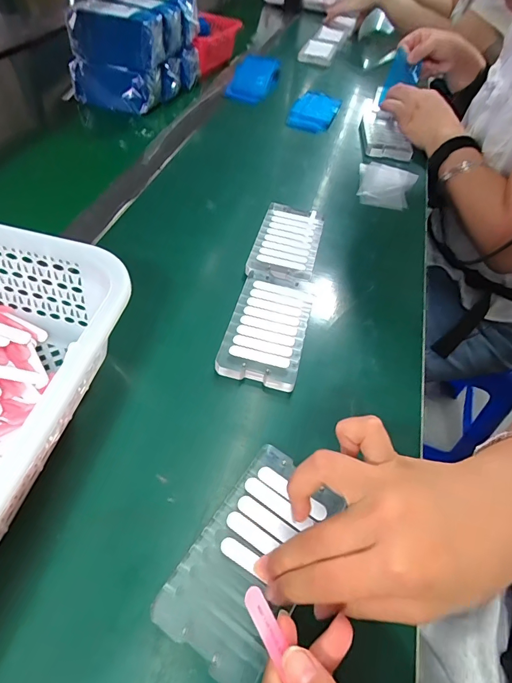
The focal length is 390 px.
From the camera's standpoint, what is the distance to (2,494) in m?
0.230

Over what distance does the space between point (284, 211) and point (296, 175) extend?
9.7 centimetres

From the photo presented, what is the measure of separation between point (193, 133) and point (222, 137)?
0.144ft

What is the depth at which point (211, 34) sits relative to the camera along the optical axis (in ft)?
2.403

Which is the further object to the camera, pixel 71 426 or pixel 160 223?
pixel 160 223

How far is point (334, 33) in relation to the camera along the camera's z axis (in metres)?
0.877

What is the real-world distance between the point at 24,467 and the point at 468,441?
0.854 m

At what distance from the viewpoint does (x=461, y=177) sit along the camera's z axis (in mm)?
517

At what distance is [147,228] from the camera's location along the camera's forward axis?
451 millimetres

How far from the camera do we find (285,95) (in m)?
0.714

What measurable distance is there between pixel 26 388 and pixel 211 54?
748mm

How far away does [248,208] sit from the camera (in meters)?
0.477

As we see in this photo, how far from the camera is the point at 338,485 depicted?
205 millimetres

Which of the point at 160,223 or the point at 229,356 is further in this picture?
the point at 160,223

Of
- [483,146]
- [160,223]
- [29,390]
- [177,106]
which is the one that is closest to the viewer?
[29,390]

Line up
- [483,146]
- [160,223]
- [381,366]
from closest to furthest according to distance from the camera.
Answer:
[381,366] → [160,223] → [483,146]

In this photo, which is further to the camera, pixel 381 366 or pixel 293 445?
pixel 381 366

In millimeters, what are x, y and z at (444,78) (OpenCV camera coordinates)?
(363, -507, 751)

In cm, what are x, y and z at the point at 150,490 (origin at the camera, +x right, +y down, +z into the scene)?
(-7.2, 10.2, 26.7)

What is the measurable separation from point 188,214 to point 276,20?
899 millimetres

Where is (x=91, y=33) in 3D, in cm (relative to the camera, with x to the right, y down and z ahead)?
(-23.1, -43.2, 54.8)

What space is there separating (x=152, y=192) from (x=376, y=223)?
27.3 centimetres

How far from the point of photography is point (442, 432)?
1083 millimetres
